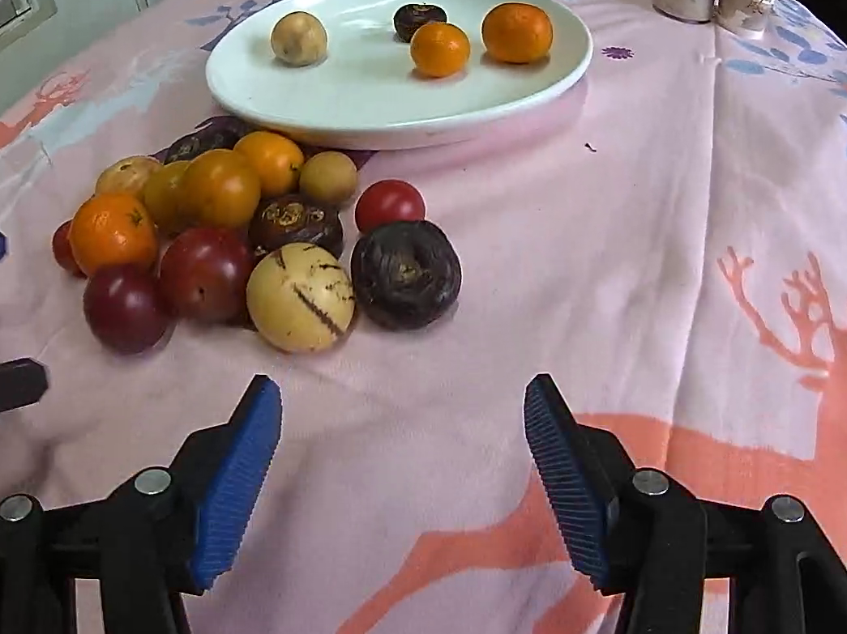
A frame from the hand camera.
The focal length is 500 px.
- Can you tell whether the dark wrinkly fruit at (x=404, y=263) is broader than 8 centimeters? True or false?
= false
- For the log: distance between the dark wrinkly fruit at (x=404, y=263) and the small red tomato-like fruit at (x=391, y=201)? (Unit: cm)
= 3.5
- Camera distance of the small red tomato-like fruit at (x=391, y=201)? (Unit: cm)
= 20.8
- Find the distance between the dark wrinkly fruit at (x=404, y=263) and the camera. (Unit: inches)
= 7.3
